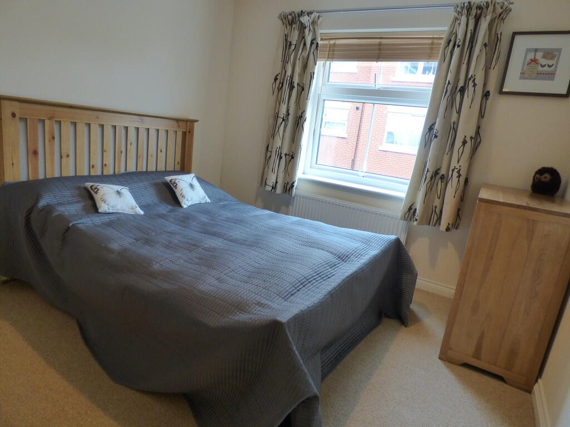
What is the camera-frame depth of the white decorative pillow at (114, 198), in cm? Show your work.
Edges: (85, 183), (143, 214)
Real size across the view ≈ 43.7 cm
Size in pixels = √((143 − 85)² + (214 − 183)²) = 66 px
Focal length ≈ 330 px
Distance from the camera = focal length × real size ÷ size in pixels = 330 × 43.7 ÷ 66 = 218.5 cm
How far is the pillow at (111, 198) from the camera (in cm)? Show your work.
Edges: (85, 183), (143, 214)
Real size across the view ≈ 43.7 cm
Size in pixels = √((143 − 85)² + (214 − 183)²) = 66 px
Distance from the camera = focal length × real size ÷ size in pixels = 330 × 43.7 ÷ 66 = 218.5 cm
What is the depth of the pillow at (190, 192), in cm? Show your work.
Edges: (165, 177), (210, 202)
Real size across the view ≈ 41.9 cm
Size in pixels = √((210 − 165)² + (202 − 177)²) = 51 px
Distance from the camera = focal length × real size ÷ size in pixels = 330 × 41.9 ÷ 51 = 271.1 cm
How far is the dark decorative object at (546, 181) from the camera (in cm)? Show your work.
Edges: (531, 181), (561, 181)
Real size across the view ≈ 18.0 cm
Size in pixels = 561 − 531 = 30 px
Distance from the camera = focal length × real size ÷ size in pixels = 330 × 18.0 ÷ 30 = 198.0 cm
